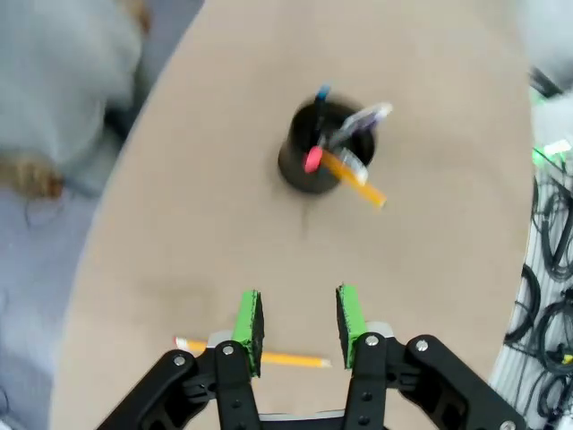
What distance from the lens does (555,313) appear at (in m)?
0.568

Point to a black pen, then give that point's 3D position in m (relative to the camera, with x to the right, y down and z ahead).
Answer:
(320, 98), at (0.032, -0.112, 0.286)

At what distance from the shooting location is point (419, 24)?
0.443m

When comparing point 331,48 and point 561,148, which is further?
point 561,148

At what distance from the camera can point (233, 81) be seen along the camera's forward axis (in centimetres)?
37.7

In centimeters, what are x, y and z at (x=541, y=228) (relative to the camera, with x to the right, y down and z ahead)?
(60.1, 2.4, 59.6)

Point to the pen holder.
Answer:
(295, 171)

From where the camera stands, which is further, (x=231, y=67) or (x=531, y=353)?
(x=531, y=353)

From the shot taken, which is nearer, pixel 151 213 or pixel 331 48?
pixel 151 213

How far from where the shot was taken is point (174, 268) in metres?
0.339

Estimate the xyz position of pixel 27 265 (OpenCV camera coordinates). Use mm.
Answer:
(-1102, 200, 1058)

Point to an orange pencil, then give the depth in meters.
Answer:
(354, 179), 0.263 meters

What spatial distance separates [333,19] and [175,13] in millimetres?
1318

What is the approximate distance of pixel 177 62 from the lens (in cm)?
37.0

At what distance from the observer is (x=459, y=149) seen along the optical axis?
0.418 m

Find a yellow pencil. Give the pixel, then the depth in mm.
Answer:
(286, 359), 341 mm

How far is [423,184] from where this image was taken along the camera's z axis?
0.400 meters

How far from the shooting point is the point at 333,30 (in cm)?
41.2

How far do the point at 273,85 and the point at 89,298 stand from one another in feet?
1.115

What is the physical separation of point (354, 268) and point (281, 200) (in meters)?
0.117

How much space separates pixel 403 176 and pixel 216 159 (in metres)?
0.233

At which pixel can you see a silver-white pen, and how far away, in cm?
[363,121], 28.5 cm
